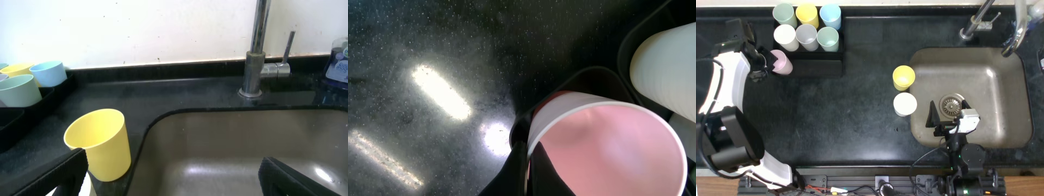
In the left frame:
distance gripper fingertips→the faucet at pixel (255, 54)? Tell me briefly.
My estimate: 32.1 cm.
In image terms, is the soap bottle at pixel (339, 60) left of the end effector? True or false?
False
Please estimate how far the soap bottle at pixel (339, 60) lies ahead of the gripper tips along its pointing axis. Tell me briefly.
About 30.1 cm, forward only.
